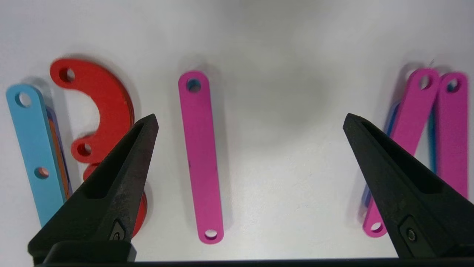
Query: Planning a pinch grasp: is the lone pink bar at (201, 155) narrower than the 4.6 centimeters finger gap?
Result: yep
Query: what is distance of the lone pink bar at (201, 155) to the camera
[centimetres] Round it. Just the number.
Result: 16
